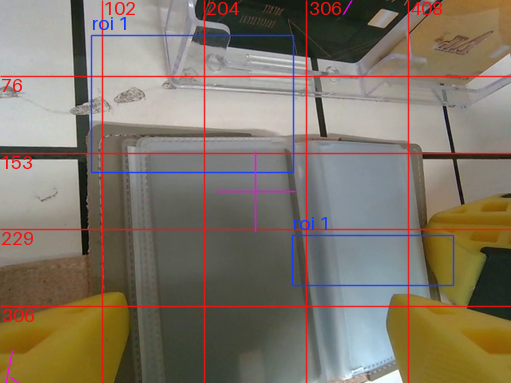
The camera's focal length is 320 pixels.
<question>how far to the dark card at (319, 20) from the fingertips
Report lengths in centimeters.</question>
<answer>Looks like 11 cm.</answer>
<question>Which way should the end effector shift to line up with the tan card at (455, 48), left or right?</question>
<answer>I'd say right.</answer>
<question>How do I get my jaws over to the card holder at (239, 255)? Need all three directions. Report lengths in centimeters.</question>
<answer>1 cm to the left, 0 cm up and 2 cm forward to get there.</answer>
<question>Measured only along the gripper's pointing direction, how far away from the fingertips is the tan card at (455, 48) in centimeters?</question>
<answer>11 cm ahead.</answer>
